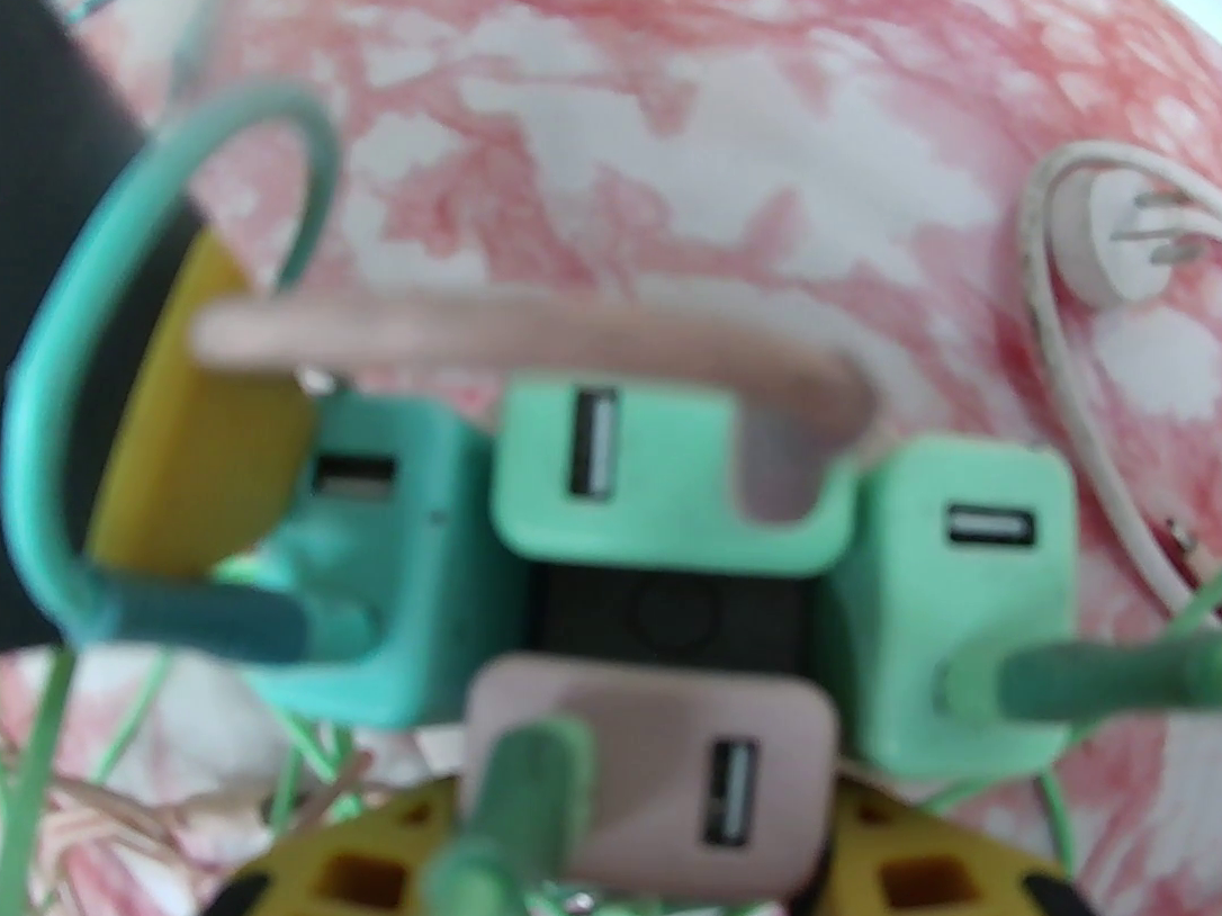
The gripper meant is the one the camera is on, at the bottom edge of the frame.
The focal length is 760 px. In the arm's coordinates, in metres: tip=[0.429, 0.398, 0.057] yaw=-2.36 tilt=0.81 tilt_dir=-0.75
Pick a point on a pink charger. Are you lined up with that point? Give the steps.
Pink charger: at (672, 738)
Spot straight below the gripper: (664, 835)
Gap right in the image ≈ 0.001 m
Gap up in the image ≈ 0.014 m
Image right, in the arm's axes = (cos(yaw), sin(yaw)) = (cos(-2.36), sin(-2.36)) = (-0.710, -0.704)
Image up, in the arm's axes = (-sin(yaw), cos(yaw)) = (0.704, -0.710)
Move = gap right × image right + gap up × image up = 0.001 × (-0.710, -0.704) + 0.014 × (0.704, -0.710) = (0.009, -0.011) m
New position = tip + move = (0.429, 0.398) + (0.009, -0.011) = (0.438, 0.387) m
Distance to move = √(0.009² + (-0.011)²) = 0.014 m
Lined up (within 0.02 m)? 0.014 < 0.02, so yes
